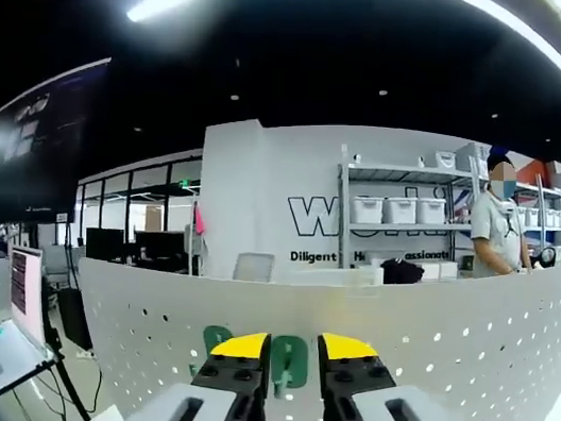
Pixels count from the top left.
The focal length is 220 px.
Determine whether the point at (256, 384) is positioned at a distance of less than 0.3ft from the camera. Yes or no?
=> yes
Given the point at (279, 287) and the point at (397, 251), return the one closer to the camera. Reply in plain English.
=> That would be the point at (279, 287).
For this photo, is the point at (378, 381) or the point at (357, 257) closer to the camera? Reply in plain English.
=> I'd say the point at (378, 381).
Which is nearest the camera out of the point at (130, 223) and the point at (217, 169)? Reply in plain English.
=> That would be the point at (217, 169).
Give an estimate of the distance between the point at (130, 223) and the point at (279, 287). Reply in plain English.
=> I get 15.1ft.
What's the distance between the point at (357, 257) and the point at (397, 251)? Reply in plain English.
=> I'd say 1.7ft.
